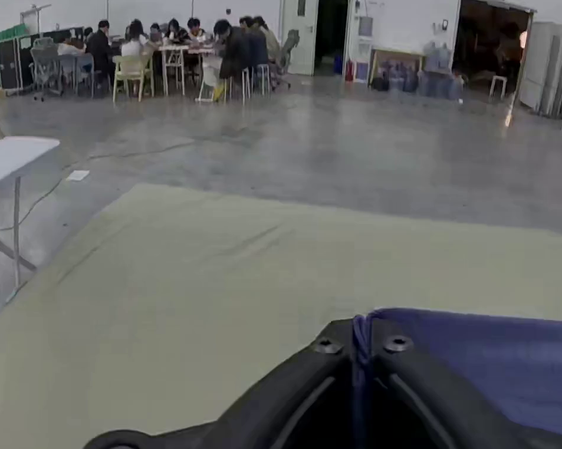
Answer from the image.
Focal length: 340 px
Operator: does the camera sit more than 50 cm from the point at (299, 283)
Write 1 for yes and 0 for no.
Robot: 1
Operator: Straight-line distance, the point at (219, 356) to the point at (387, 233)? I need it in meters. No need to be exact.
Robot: 0.64 m
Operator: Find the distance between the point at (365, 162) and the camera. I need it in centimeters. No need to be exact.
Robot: 282 cm
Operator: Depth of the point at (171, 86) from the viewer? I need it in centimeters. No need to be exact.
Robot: 510 cm
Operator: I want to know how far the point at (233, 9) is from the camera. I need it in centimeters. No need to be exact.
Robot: 588 cm
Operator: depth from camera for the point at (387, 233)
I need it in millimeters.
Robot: 1034 mm
